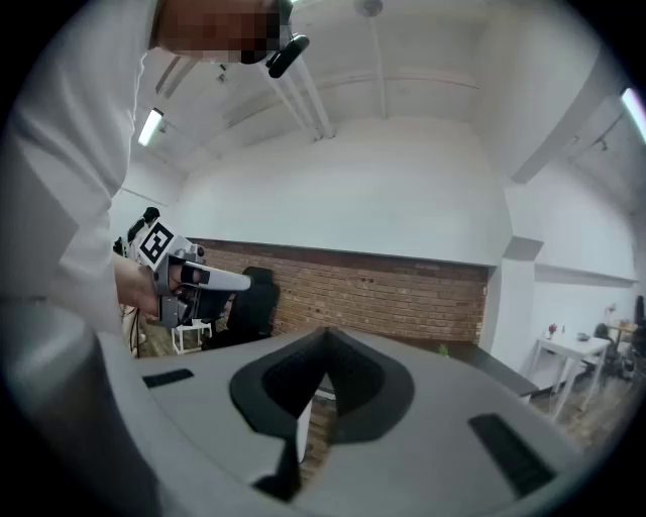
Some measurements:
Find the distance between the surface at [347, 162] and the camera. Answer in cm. roughly 140.9cm
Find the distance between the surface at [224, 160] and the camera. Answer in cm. roughly 232.9cm
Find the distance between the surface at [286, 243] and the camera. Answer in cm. roughly 147.9cm
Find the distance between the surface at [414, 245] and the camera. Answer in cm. roughly 108.9cm
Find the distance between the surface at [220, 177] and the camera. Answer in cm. roughly 222.8cm
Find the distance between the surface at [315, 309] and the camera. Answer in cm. roughly 140.6cm
